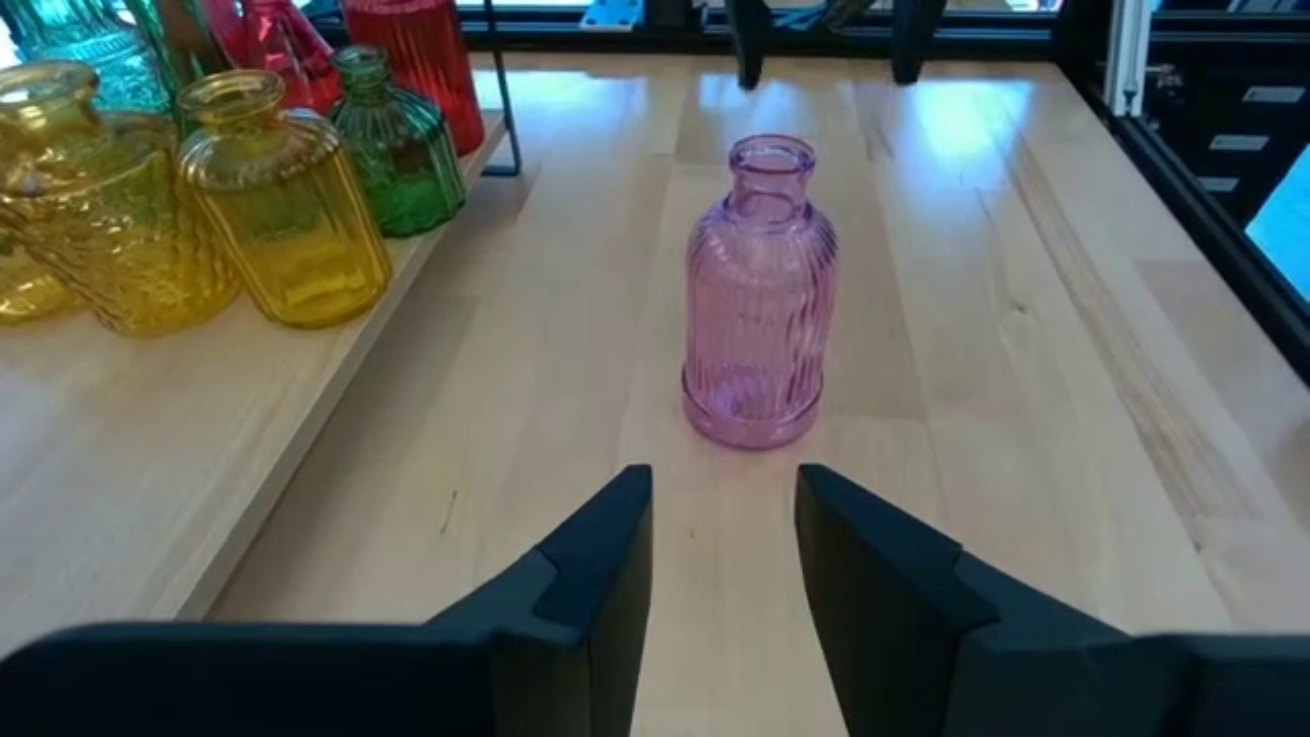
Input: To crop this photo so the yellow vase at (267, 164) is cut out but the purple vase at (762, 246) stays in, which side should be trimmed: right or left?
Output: left
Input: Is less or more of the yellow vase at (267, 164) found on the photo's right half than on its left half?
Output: less
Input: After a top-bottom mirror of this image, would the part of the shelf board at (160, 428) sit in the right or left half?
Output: left
